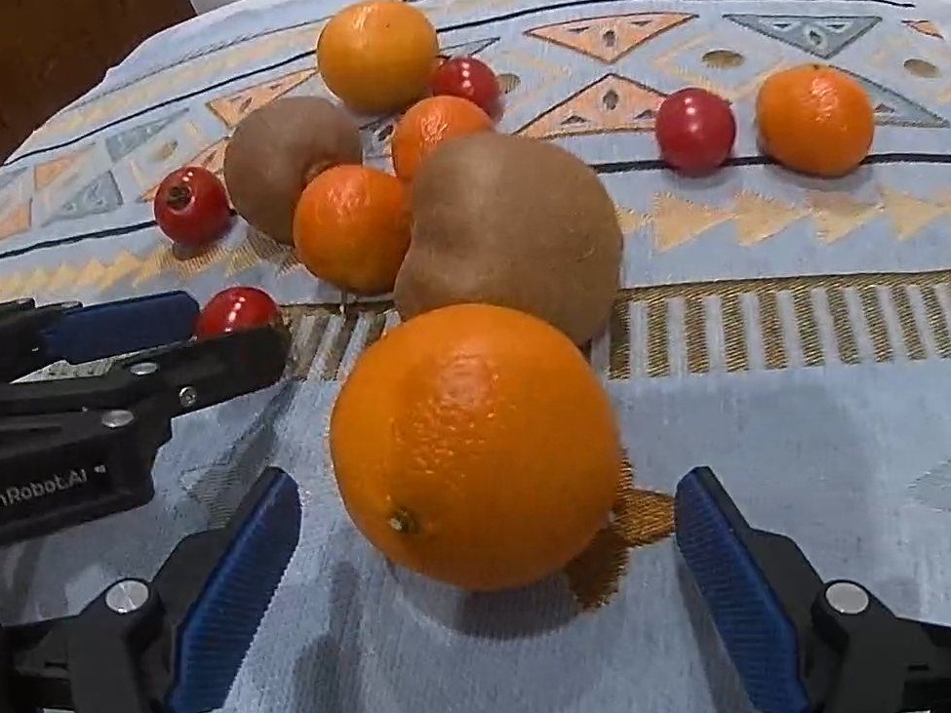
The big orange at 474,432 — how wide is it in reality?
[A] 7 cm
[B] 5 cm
B
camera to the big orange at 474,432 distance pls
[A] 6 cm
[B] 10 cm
B
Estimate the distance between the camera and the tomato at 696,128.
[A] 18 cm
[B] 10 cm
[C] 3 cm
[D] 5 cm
A
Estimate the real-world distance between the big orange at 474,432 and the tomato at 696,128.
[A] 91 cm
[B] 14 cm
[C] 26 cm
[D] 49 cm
B
